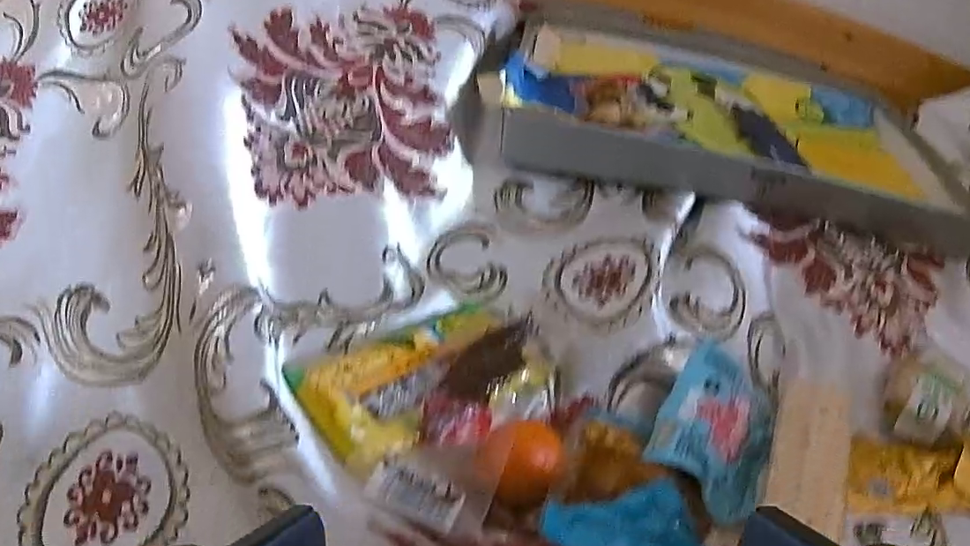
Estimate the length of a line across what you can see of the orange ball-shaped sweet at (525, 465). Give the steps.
Actual size: about 3.2 cm
Edge pixels: (487, 438), (554, 485)
Size in the image = sqrt((554 - 487)^2 + (485 - 438)^2) = 82 px
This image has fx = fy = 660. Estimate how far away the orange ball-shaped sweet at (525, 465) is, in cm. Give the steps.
Distance from the camera = focal length * actual size / size in the image = 660 * 3.2 / 82 = 25.8 cm
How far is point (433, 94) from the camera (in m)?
0.385
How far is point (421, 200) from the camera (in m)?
0.362
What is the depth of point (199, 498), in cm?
21.1
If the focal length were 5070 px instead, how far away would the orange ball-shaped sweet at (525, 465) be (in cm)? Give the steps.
Distance from the camera = focal length * actual size / size in the image = 5070 * 3.2 / 82 = 197.9 cm
